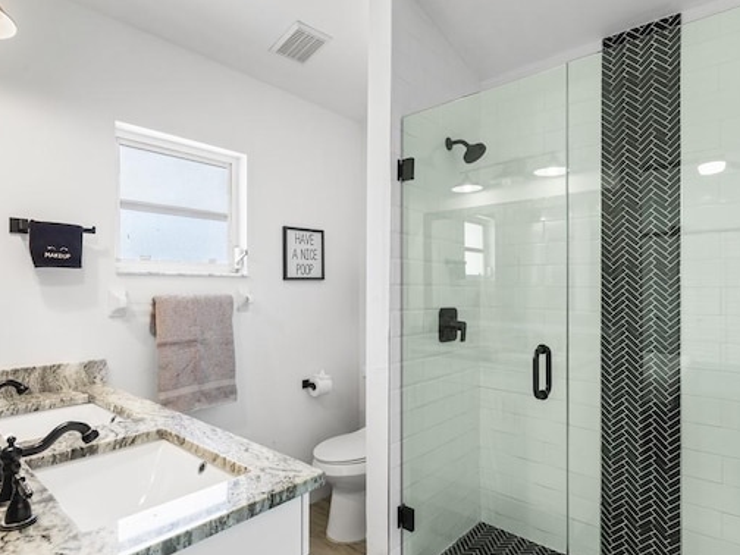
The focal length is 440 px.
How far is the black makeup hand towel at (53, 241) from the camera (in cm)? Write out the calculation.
Endpoints: (28, 244), (82, 244)
Actual span ≈ 20.4 cm
Apparent span = 82 - 28 = 54 px
Distance = focal length · actual span / apparent span = 440 · 20.4 / 54 = 166.2 cm
